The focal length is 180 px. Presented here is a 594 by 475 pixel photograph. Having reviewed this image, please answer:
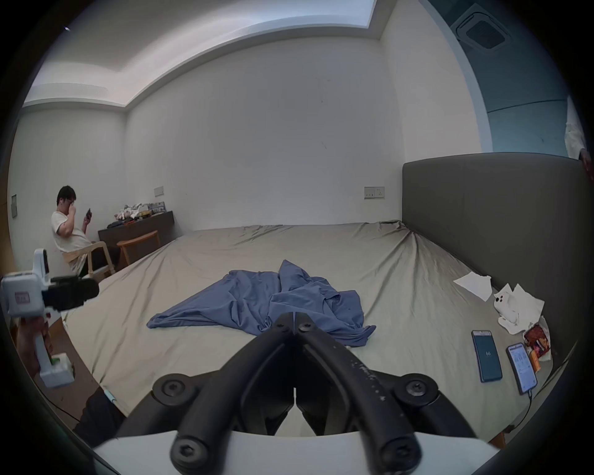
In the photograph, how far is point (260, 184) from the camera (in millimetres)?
1406

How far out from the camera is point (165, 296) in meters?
0.545

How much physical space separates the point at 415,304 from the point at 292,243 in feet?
2.481

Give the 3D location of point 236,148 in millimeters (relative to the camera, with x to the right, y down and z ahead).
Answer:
(-522, -767, 1331)

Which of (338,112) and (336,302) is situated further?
(338,112)

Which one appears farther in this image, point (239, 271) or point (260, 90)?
point (260, 90)

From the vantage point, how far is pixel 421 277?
1.816 ft

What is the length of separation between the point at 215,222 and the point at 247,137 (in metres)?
0.829

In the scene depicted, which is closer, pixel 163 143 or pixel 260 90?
pixel 260 90

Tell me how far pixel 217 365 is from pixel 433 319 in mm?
559

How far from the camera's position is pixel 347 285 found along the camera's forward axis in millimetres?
583

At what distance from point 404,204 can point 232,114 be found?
164.8cm

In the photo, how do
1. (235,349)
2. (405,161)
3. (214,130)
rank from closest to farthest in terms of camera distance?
1. (235,349)
2. (405,161)
3. (214,130)

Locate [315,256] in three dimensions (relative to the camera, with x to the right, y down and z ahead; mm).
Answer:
(89, 90, 849)

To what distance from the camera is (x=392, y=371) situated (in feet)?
0.838

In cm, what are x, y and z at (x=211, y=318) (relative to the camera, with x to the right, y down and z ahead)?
(-25.2, 23.7, 44.0)

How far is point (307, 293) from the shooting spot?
519mm

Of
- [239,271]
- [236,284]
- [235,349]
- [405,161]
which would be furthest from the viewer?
[405,161]

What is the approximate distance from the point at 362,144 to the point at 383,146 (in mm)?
181

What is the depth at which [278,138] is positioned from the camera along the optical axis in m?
1.274

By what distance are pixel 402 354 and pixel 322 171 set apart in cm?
129.7

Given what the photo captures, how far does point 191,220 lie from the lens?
1.593 meters

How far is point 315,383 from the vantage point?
0.221 feet
